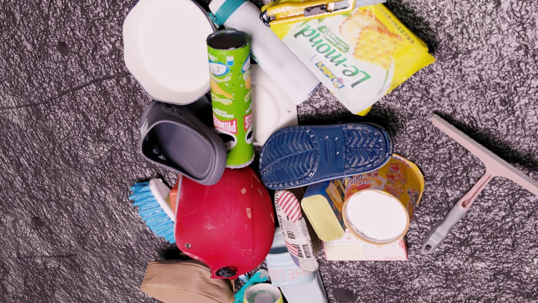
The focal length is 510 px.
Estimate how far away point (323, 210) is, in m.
0.905
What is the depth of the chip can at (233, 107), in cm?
86.5
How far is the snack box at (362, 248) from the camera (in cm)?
97.1
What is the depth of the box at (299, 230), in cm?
94.5
